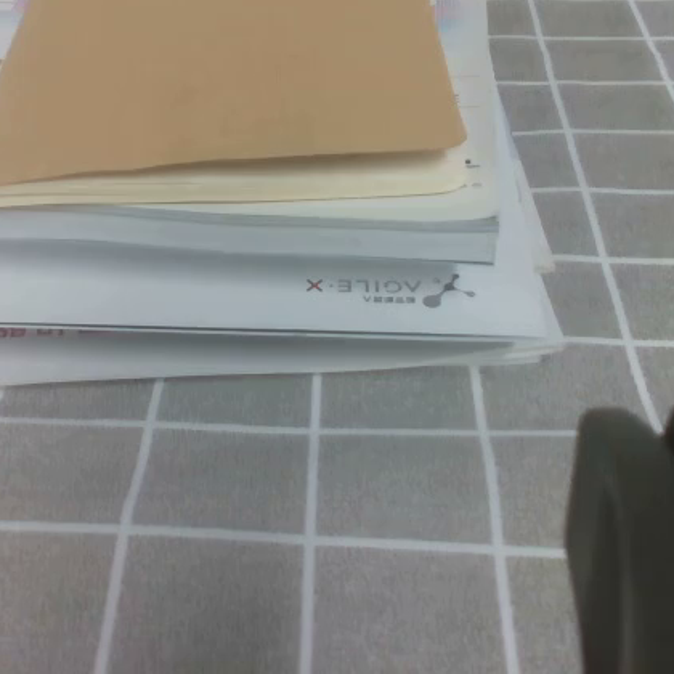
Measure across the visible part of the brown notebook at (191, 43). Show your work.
True size ≈ 13.6 cm
Endpoints: (8, 56), (434, 26)
Size in the image = sqrt((434 - 8)^2 + (56 - 26)^2) = 427 px
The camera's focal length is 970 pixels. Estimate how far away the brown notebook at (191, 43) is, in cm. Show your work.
Distance from the camera = focal length * true size / size in the image = 970 * 13.6 / 427 = 30.9 cm
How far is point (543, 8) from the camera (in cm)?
46.4
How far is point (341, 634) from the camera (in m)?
0.233
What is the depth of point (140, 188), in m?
0.266
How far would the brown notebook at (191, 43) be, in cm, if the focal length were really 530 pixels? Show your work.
Distance from the camera = focal length * true size / size in the image = 530 * 13.6 / 427 = 16.9 cm
